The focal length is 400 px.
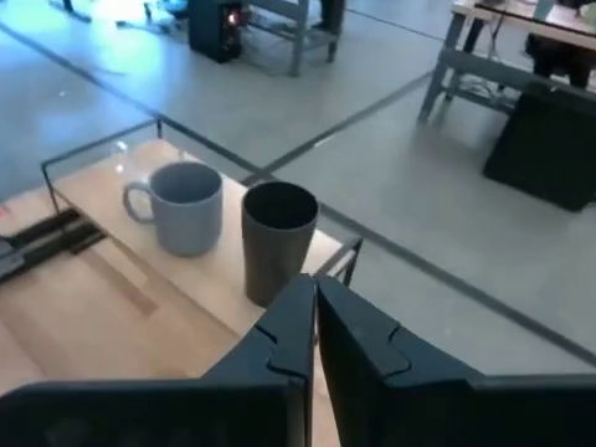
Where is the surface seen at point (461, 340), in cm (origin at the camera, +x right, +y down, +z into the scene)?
(66.8, 48.1, 167.6)

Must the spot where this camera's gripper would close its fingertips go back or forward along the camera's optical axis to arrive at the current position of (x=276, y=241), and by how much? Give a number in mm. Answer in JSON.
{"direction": "forward", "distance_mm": 272}

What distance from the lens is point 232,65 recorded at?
3.545m

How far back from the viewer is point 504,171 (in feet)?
8.253

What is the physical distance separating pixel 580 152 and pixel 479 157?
2.125ft

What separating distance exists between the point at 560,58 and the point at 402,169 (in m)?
1.081

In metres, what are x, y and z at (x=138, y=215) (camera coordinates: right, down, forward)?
(-0.215, -0.011, 0.537)

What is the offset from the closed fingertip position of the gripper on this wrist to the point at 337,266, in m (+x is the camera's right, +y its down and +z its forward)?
(0.043, 0.037, 0.413)

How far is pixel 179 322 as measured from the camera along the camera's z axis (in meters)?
0.599

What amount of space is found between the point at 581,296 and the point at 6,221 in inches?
89.29

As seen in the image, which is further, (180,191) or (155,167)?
(155,167)

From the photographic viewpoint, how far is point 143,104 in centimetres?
282.3

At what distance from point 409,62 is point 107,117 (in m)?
2.849

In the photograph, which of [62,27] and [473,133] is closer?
[473,133]

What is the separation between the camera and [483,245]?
7.009 feet

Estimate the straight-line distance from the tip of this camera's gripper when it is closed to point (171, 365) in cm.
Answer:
50.5

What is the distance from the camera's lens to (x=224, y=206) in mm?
578

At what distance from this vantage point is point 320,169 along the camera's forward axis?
8.158ft

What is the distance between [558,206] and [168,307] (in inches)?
100.57

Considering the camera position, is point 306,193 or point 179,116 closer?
point 306,193

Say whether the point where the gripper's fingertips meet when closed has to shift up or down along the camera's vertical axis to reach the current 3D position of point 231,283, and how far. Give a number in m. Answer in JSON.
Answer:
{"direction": "down", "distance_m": 0.053}

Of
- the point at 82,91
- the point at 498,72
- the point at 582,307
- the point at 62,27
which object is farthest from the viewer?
the point at 62,27

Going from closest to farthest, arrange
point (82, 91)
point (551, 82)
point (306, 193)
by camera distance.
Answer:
point (306, 193)
point (551, 82)
point (82, 91)

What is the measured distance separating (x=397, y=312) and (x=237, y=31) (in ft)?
9.586

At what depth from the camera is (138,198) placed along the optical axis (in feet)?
1.874

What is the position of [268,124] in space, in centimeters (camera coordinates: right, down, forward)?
(-20.6, -69.1, 282.6)

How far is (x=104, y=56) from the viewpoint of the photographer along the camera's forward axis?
338.5cm
